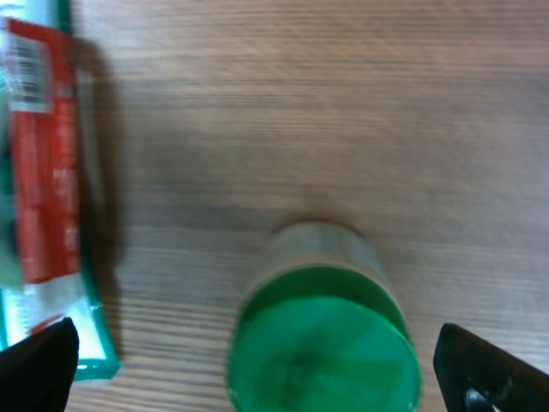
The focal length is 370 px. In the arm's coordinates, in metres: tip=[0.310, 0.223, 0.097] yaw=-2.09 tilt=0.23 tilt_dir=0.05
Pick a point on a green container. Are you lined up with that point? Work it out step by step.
Green container: pixel (321, 355)
Spot straight below the gripper: (268, 285)
Error right in the picture ≈ 0.018 m
Error up in the picture ≈ -0.019 m
Picture right, in the arm's axes = (cos(yaw), sin(yaw)) = (cos(-2.09), sin(-2.09)) = (-0.496, -0.868)
Picture up, in the arm's axes = (-sin(yaw), cos(yaw)) = (0.868, -0.496)
Move = error right · picture right + error up · picture up = 0.018 · (-0.496, -0.868) + (-0.019) · (0.868, -0.496) = (-0.025, -0.006) m
Goal = tip + move = (0.310, 0.223) + (-0.025, -0.006) = (0.285, 0.217) m
Length of the move = √((-0.025)² + (-0.006)²) = 0.026 m
Lined up (within 0.02 m)? 0.026 ≥ 0.02, so no
